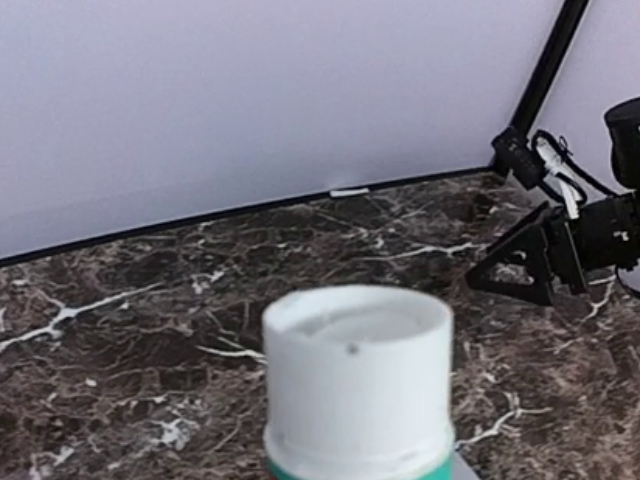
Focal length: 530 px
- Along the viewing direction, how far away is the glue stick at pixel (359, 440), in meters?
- 0.053 meters, roughly.
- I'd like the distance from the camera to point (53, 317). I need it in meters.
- Roughly 0.455 meters from the viewpoint.
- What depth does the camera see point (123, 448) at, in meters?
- About 0.375 meters.
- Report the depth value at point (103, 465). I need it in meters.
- Approximately 0.359 meters.
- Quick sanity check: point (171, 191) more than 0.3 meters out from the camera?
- Yes
